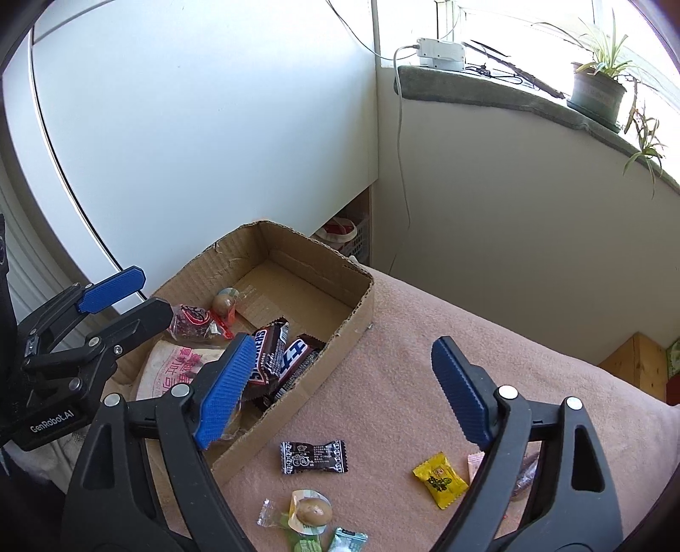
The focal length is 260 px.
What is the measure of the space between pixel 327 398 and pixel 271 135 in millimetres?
364

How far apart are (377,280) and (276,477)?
0.725ft

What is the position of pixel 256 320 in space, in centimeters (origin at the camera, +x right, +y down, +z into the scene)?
(-8.6, 5.3, 25.4)

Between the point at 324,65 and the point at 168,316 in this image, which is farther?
the point at 324,65

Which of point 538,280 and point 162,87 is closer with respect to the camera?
point 162,87

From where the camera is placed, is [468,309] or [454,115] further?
[468,309]

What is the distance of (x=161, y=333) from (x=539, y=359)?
1.283 ft

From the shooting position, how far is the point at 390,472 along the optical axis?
6.09 inches

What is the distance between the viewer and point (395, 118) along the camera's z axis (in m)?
0.539

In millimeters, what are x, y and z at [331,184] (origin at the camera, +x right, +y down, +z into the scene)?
(-20, -180, 540)

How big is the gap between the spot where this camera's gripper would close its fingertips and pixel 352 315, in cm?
5.8

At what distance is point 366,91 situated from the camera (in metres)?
0.491

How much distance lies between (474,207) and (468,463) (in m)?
0.550

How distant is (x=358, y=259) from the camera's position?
851mm

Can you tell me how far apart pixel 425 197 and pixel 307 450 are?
1.995 feet

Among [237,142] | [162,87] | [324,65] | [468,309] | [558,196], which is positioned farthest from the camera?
[468,309]

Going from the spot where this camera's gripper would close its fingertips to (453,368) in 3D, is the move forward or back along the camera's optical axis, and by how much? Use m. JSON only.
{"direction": "back", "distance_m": 0.042}

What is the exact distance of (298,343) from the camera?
0.709ft

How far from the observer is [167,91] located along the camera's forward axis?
0.640 feet

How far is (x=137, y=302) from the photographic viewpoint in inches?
10.40

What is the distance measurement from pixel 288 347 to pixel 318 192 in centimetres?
36.6

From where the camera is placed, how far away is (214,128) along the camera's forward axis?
275 millimetres

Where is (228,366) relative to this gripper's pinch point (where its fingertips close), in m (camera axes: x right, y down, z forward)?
(-0.042, -0.001, -0.044)

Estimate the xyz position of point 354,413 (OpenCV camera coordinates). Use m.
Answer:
(0.011, 0.120, 0.192)

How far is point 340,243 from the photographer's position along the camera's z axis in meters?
0.726

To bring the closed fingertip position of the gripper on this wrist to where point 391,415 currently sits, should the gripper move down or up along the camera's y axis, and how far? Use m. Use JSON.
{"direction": "down", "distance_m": 0.084}

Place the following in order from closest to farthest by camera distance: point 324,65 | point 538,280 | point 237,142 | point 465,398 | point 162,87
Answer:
1. point 465,398
2. point 162,87
3. point 237,142
4. point 324,65
5. point 538,280
